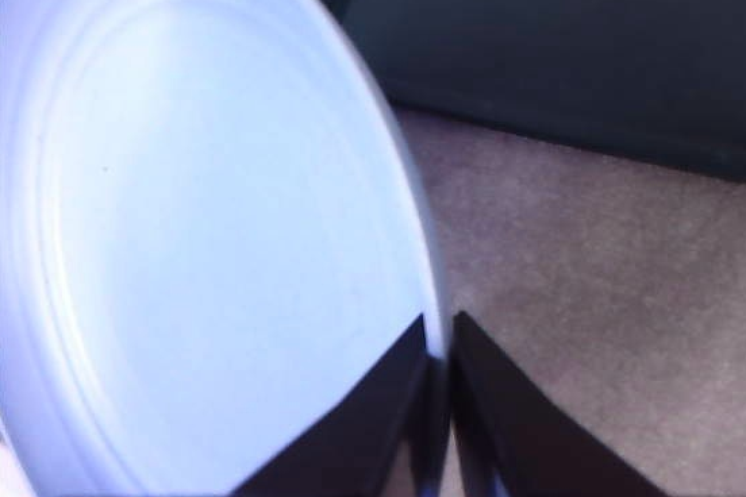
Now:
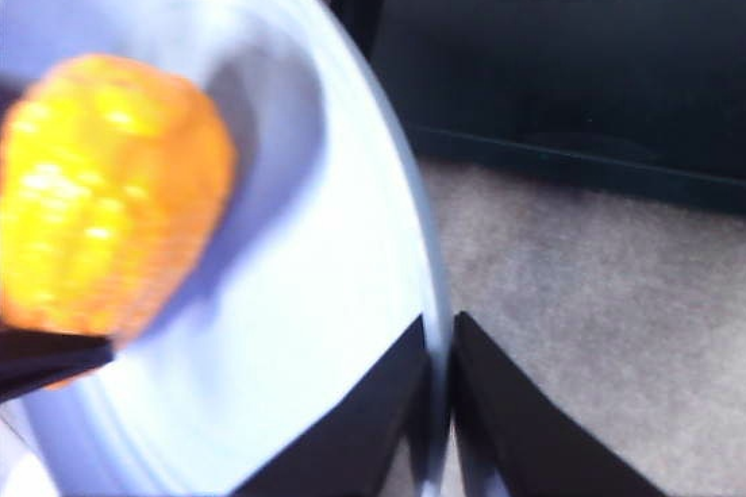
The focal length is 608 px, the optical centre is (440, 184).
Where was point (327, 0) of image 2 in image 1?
out of view
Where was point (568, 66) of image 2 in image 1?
[517, 47]
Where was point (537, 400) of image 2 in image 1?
on the gripper
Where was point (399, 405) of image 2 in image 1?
on the gripper
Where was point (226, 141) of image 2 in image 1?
hidden
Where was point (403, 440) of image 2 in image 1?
on the gripper
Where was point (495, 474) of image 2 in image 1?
on the gripper
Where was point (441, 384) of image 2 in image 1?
on the gripper
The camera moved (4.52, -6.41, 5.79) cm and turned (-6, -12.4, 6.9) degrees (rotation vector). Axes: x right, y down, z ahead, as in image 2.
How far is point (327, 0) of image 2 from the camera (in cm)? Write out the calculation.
In image 1: out of view, so can't triangulate
Estimated depth ≈ 30.6 cm
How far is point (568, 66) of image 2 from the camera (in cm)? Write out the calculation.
In image 1: (517, 47)
Lens distortion: small
With the camera's turn undone = (517, 47) rotated by (6, 12.4, -6.9) degrees = (638, -48)
Parallax in y = -48 − 66 = -114 px
Pixels from centre = -48 − 184 = -232 px
Depth = (focal length × move down − pixels from centre × move ahead) / parallax = (608 × (-6.41) − (-232) × 5.79) / (-114) = (-3897.28 − (-1343.28)) / (-114) = -2554 / (-114) = 22.4 cm
